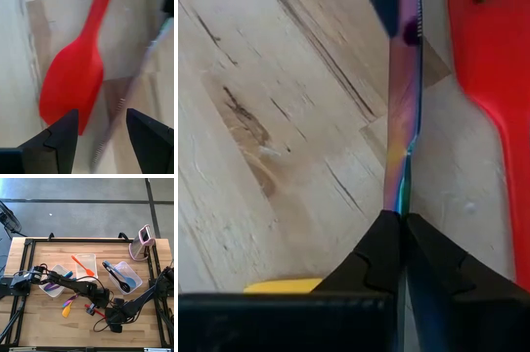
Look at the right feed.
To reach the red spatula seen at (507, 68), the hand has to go right.
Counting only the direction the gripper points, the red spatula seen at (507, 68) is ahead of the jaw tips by 0.032 meters.
